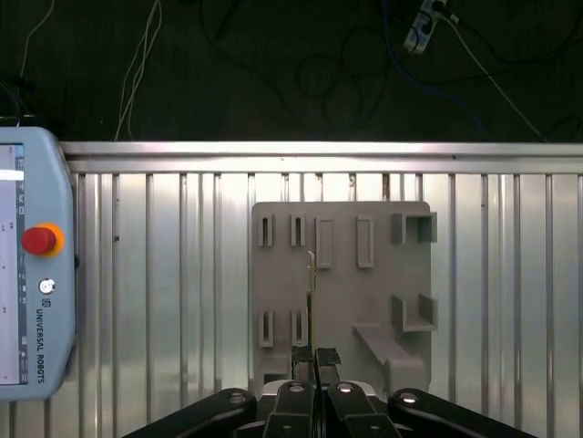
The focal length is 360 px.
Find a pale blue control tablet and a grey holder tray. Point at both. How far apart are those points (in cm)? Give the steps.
Pale blue control tablet: pixel (37, 274), depth ~ 38.6 cm
Grey holder tray: pixel (345, 301), depth ~ 41.8 cm
Gap across the image ~ 33.9 cm
Depth gap = 41.8 - 38.6 = 3.2 cm
Total distance = sqrt(gap across the image**2 + depth gap**2) = sqrt(33.9**2 + 3.2**2) = 34.1 cm
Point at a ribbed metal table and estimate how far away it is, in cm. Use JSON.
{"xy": [163, 274], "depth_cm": 42.2}
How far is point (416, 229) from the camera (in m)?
0.422
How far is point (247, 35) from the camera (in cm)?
126.1
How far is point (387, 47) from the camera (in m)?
1.267
